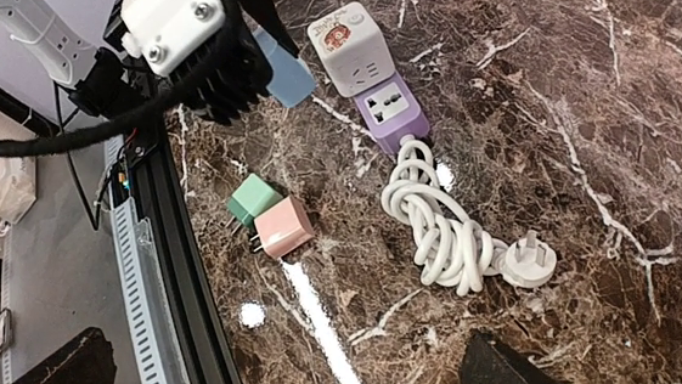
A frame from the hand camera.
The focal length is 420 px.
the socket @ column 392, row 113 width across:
5 cm.
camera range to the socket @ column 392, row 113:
35 cm.
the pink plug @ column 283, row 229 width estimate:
5 cm.
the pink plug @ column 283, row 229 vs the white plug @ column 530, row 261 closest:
The white plug.
